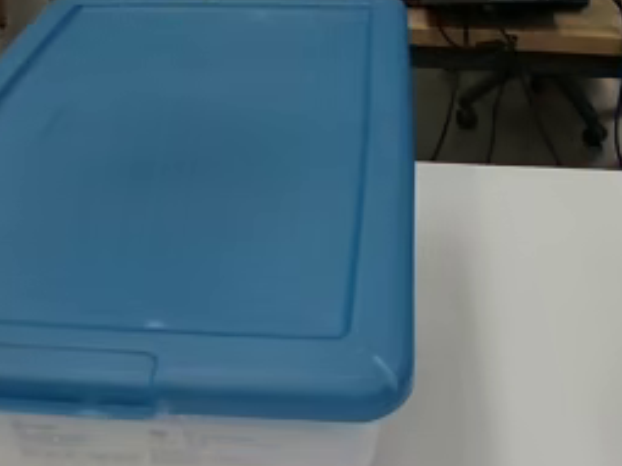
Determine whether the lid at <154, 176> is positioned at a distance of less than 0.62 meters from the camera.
yes
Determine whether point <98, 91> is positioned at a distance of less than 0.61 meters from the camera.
yes
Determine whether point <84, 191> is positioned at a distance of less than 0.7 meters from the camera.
yes
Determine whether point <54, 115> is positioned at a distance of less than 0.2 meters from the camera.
no
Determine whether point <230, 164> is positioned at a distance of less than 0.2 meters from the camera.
no
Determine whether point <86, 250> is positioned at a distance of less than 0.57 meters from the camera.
yes
